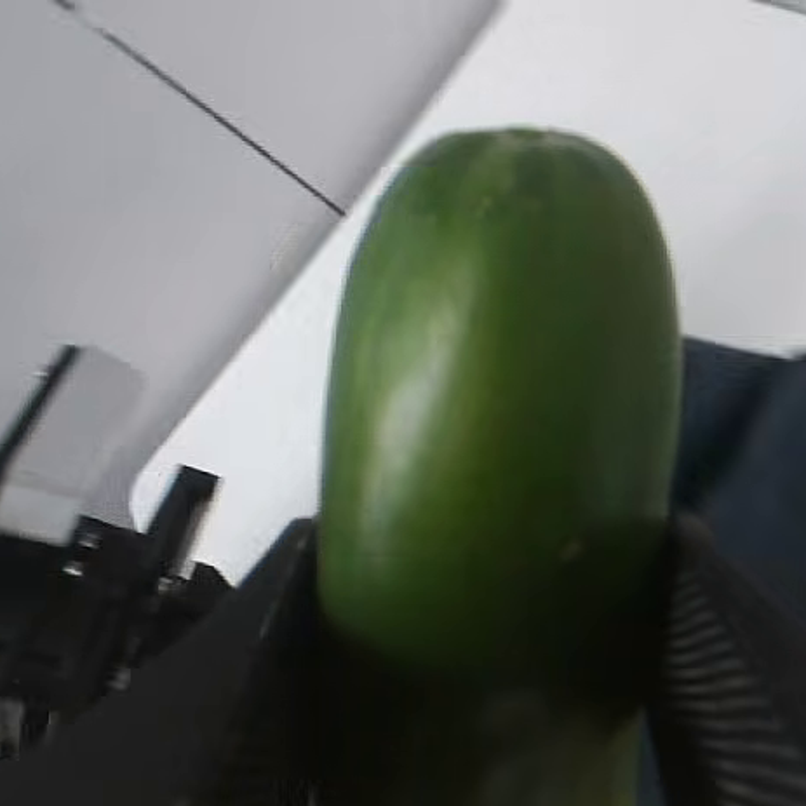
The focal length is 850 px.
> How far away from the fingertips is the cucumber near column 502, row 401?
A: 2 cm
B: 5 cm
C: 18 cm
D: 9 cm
B
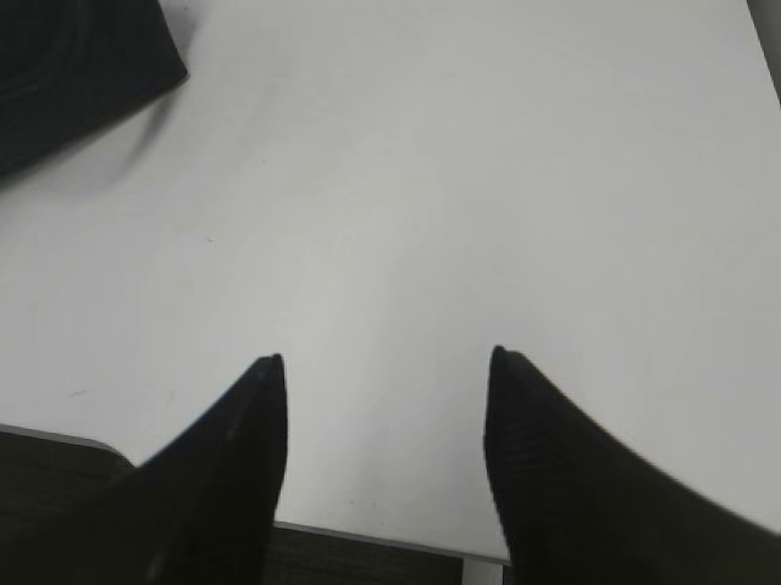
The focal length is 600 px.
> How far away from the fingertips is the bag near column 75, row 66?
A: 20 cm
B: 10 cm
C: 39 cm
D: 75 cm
C
